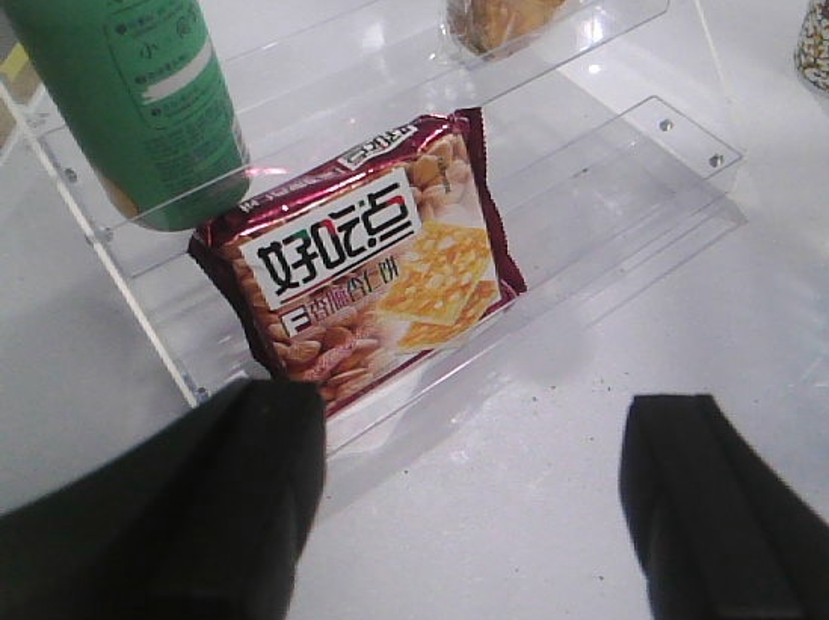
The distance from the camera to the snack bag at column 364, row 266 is 13.5 in.
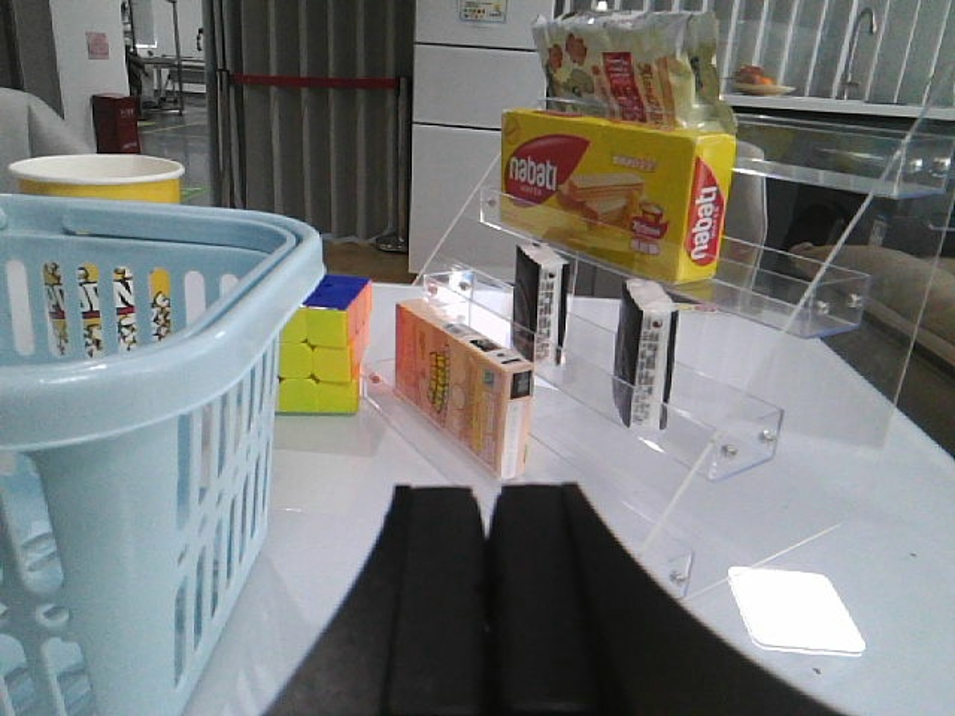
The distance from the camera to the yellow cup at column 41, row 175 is 21.3 in.
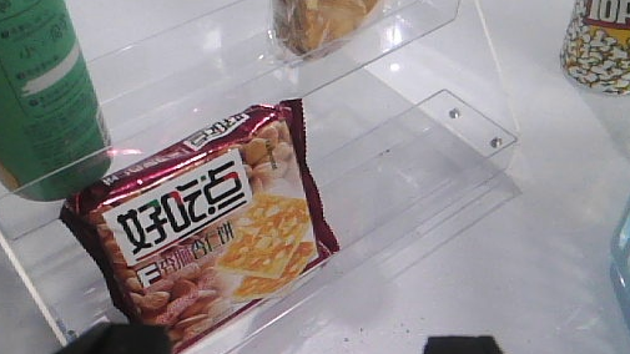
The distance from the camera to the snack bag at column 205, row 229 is 13.5 in.
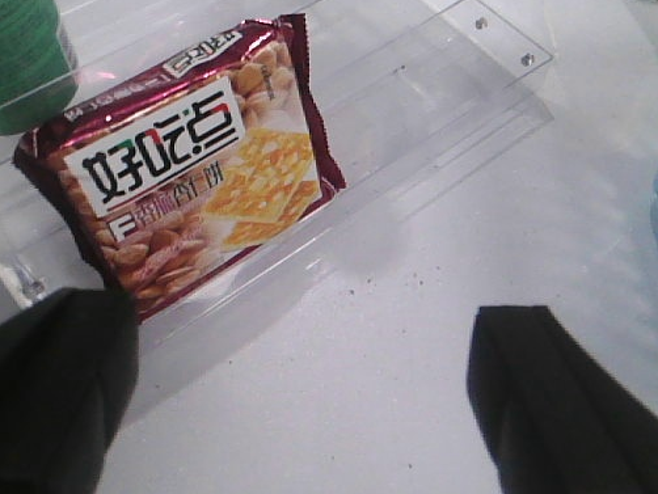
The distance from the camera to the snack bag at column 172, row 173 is 11.8 in.
